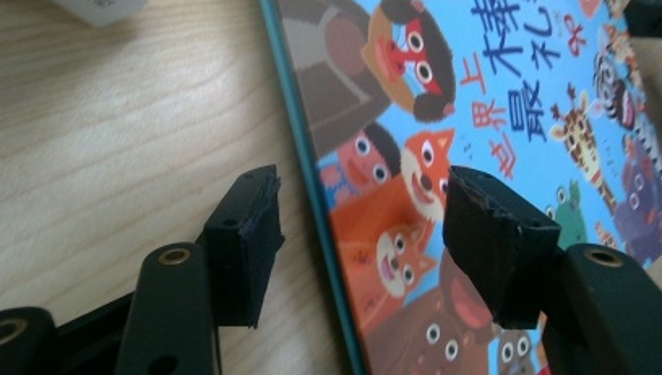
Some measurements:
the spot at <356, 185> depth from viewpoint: 10.2 centimetres
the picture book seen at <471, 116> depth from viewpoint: 13.7 centimetres
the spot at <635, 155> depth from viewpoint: 21.7 centimetres
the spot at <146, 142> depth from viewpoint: 9.3 centimetres
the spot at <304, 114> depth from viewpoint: 9.7 centimetres
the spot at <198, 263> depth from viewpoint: 6.4 centimetres
